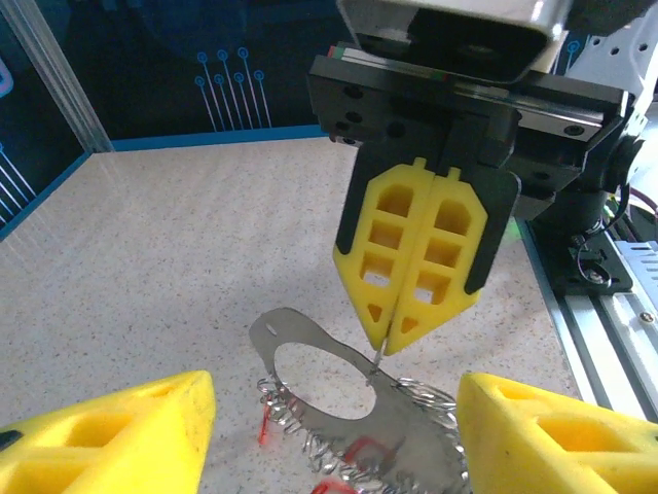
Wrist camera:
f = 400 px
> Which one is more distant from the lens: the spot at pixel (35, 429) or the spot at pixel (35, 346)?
The spot at pixel (35, 346).
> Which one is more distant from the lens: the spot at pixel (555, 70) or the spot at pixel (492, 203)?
The spot at pixel (555, 70).
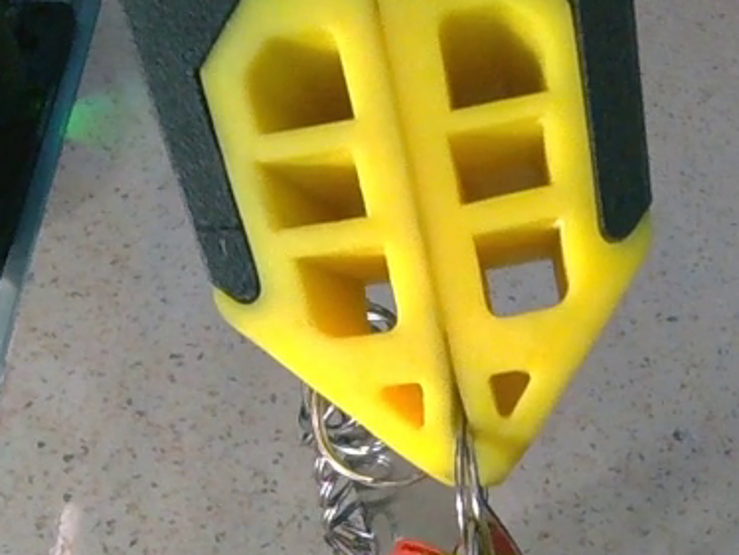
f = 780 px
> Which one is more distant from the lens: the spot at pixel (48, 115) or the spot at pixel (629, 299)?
The spot at pixel (48, 115).
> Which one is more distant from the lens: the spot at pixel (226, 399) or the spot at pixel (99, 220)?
The spot at pixel (99, 220).
